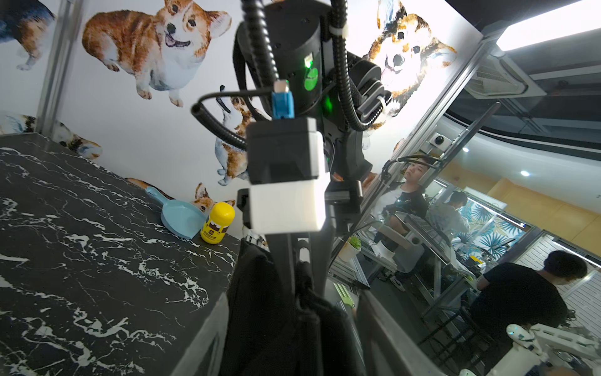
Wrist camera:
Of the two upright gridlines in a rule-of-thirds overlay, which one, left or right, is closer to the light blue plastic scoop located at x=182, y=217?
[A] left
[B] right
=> A
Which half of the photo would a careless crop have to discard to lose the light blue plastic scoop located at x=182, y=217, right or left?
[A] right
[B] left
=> B
